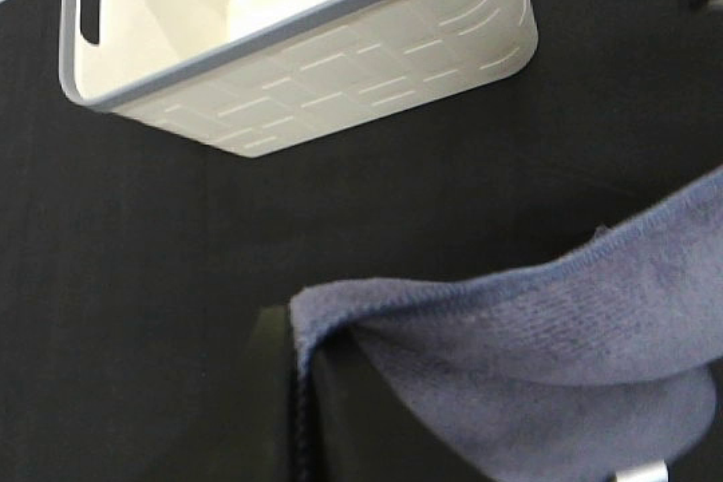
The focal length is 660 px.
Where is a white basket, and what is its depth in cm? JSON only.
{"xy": [402, 75], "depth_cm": 51.9}
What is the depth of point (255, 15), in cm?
72.0
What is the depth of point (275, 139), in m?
0.626
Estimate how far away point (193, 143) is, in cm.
71.7
